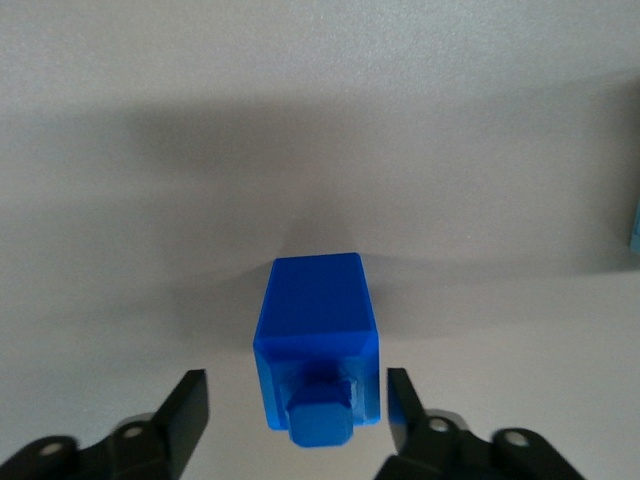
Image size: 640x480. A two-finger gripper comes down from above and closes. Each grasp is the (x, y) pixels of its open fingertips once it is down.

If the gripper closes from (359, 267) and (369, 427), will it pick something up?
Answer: Yes

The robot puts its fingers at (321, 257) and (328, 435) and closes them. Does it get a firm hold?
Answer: Yes

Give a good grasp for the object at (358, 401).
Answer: [[235, 364], [403, 352]]

